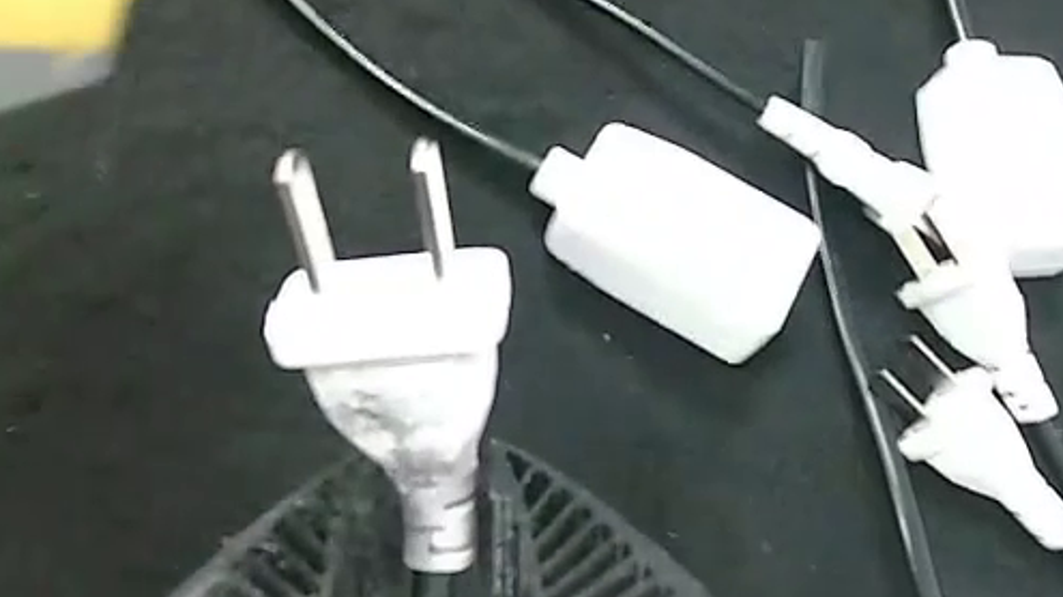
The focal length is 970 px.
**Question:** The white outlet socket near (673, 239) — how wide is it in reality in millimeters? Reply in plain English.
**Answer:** My estimate is 33 mm.

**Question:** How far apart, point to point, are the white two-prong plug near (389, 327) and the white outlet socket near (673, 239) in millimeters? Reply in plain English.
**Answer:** approx 101 mm

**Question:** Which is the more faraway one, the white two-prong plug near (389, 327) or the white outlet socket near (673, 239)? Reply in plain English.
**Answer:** The white outlet socket is farther.

